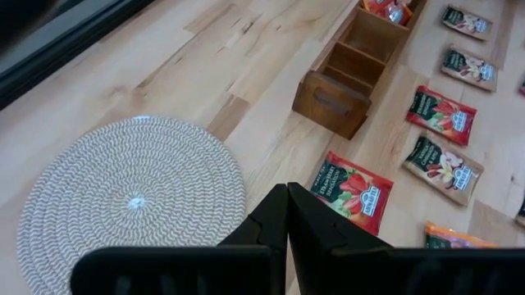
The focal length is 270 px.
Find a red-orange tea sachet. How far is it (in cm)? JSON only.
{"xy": [436, 113], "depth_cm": 32.6}
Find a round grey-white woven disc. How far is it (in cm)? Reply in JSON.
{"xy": [141, 188], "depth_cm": 25.3}
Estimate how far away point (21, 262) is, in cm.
21.8
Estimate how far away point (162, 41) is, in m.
0.355
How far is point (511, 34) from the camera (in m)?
0.417
